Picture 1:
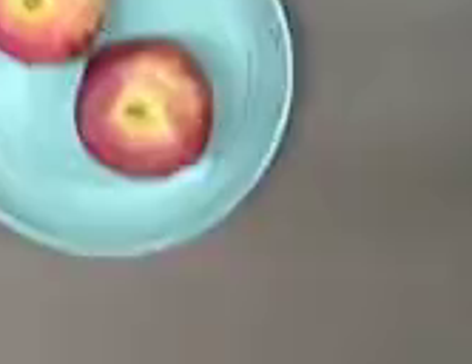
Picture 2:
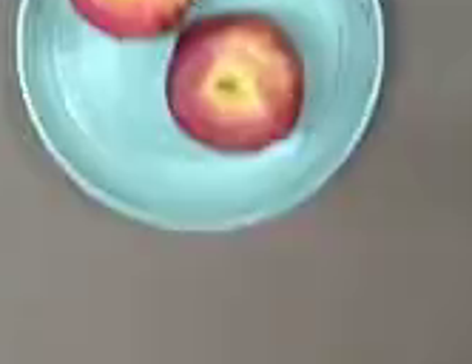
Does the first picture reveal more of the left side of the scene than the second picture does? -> no
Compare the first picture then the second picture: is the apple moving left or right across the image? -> right
